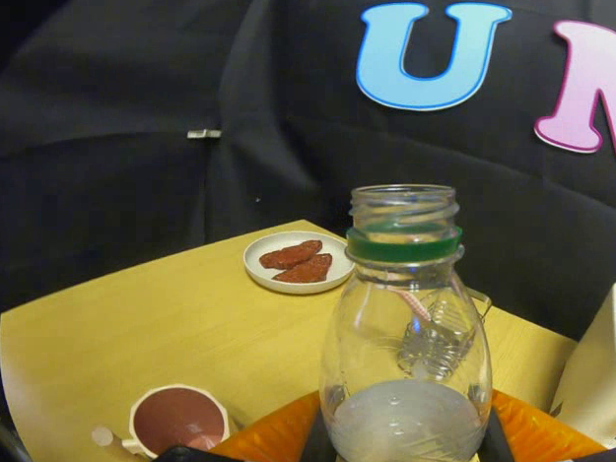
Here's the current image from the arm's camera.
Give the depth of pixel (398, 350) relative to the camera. From where the picture was taken, pixel (398, 350) is about 83 millimeters away.
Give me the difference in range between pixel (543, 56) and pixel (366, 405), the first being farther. Along the optical axis, pixel (543, 56) is offset behind pixel (366, 405) by 274 millimeters.
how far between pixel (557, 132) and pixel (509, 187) The real-world distance between pixel (557, 132) and pixel (509, 187) is approximately 141 millimeters.
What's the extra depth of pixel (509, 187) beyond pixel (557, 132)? The range offset of pixel (509, 187) beyond pixel (557, 132) is 83 millimeters.
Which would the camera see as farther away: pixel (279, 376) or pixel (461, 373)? Between pixel (279, 376) and pixel (461, 373), the greater distance from the camera belongs to pixel (279, 376).
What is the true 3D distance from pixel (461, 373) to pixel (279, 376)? Taking depth into account, pixel (461, 373) and pixel (279, 376) are 301 millimeters apart.
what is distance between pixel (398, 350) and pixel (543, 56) Pixel (398, 350) and pixel (543, 56) sit about 585 millimeters from each other.
